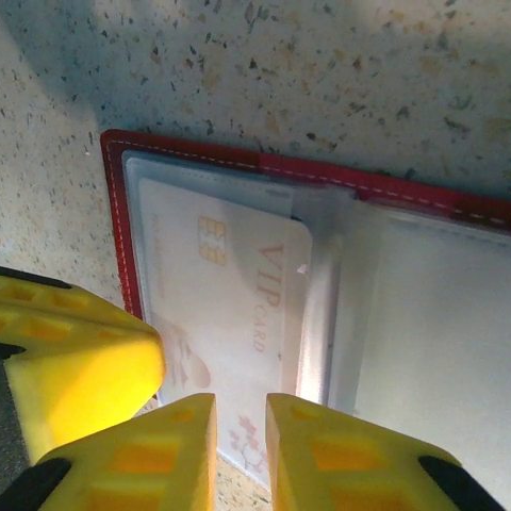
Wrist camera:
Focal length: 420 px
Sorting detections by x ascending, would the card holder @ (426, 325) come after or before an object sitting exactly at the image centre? after
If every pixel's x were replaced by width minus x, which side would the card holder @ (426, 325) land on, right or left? left
